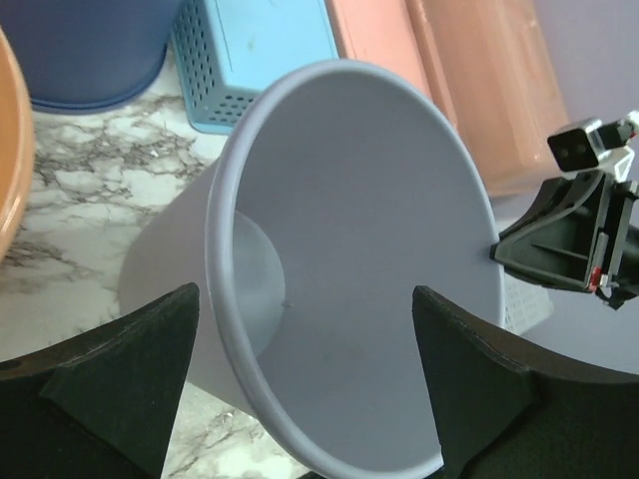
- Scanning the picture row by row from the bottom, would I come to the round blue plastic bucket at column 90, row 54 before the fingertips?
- no
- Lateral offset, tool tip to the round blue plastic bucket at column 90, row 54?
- left by 198 millimetres
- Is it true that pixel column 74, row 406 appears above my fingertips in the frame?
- no
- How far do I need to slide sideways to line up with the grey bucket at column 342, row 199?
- right by 25 millimetres
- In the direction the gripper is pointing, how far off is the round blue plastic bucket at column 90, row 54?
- 267 millimetres
